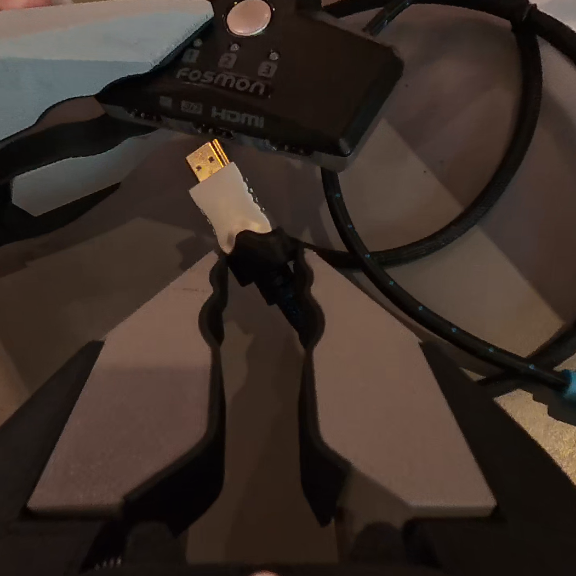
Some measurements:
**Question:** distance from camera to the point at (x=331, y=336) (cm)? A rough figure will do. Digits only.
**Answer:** 10

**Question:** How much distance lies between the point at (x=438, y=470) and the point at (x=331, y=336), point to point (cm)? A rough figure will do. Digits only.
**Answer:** 4

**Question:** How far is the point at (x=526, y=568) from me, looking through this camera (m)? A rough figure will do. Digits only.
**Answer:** 0.06

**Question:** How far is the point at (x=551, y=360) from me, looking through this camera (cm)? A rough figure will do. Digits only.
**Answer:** 16

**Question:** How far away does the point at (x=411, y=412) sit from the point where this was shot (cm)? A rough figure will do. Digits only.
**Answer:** 8

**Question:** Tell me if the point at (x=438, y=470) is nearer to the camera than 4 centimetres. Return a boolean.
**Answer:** False

